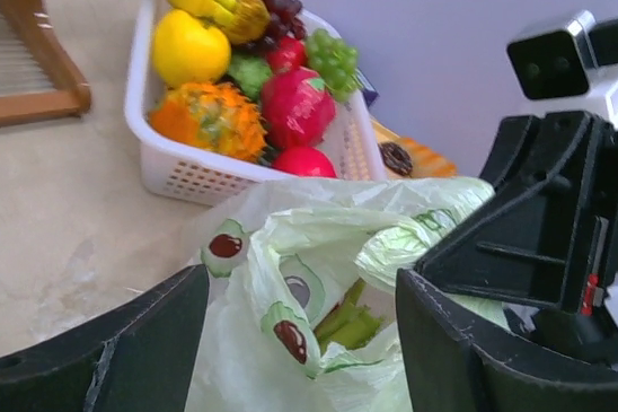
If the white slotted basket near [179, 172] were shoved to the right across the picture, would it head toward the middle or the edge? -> the middle
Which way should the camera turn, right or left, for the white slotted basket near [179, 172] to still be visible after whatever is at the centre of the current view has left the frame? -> left
